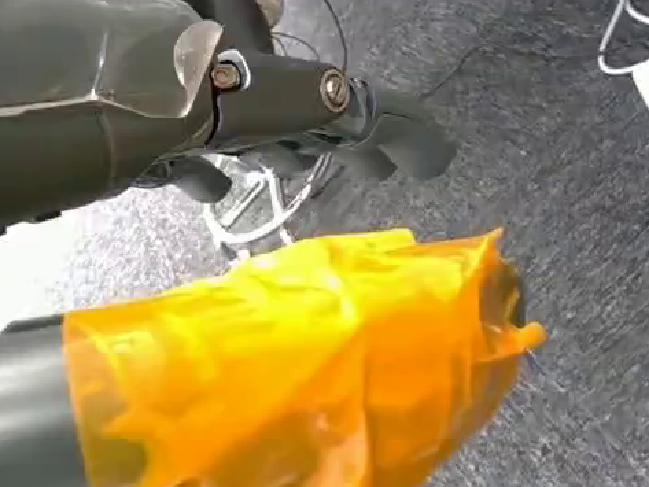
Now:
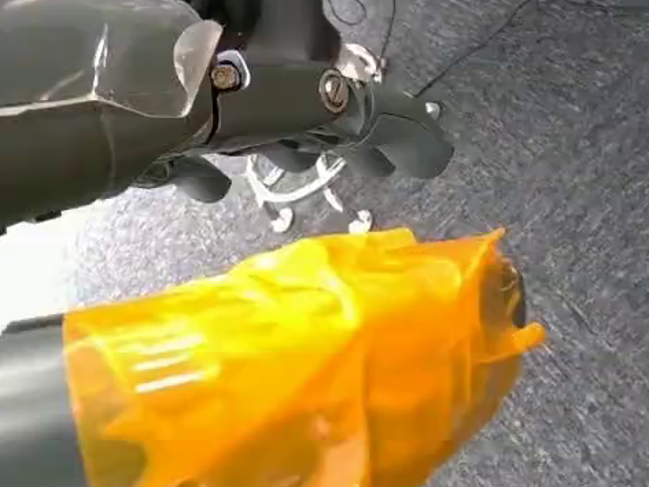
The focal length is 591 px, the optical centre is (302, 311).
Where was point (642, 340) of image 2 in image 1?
[592, 381]
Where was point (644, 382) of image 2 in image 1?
[595, 423]
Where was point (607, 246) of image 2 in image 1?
[556, 287]
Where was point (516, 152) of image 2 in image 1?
[467, 194]
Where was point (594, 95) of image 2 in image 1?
[540, 140]
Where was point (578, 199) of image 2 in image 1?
[527, 240]
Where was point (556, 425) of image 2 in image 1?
[510, 469]
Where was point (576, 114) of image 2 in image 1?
[523, 158]
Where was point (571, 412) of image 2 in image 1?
[524, 454]
